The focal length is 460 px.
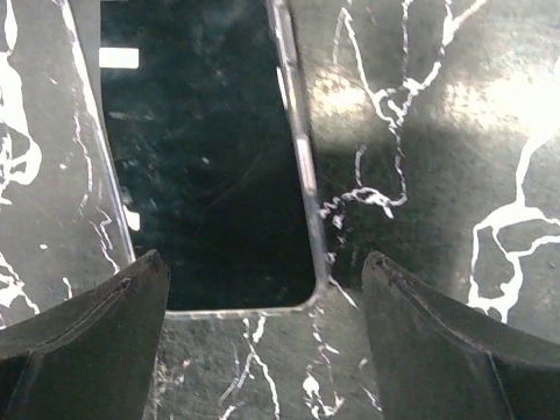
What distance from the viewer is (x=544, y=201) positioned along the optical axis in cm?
14.5

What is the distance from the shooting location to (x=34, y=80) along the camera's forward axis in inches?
6.82

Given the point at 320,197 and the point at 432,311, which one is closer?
the point at 432,311

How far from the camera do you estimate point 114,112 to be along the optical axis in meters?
0.158

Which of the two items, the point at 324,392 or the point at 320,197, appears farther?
the point at 324,392

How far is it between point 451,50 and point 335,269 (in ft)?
0.269

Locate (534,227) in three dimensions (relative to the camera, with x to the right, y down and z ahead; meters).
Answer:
(0.082, 0.006, 0.148)

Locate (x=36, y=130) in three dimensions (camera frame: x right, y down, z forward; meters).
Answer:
(-0.098, -0.032, 0.179)

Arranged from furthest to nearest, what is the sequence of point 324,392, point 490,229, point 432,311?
point 324,392
point 490,229
point 432,311

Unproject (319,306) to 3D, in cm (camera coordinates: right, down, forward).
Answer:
(1.5, 3.6, 17.3)

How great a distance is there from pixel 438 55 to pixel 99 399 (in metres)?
0.130

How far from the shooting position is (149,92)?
153 millimetres

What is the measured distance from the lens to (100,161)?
0.177 metres

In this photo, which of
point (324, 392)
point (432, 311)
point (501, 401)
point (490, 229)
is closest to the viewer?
point (501, 401)

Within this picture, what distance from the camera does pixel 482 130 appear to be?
143mm

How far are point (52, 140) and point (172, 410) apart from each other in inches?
5.00

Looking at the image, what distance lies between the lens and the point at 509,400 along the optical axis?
60 millimetres

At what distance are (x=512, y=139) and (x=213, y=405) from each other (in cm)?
15.6

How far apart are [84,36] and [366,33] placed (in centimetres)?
9.5

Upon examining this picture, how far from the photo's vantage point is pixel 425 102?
145 millimetres

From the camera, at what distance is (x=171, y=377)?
0.198 meters

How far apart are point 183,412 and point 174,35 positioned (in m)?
0.157

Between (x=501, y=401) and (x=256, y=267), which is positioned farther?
(x=256, y=267)
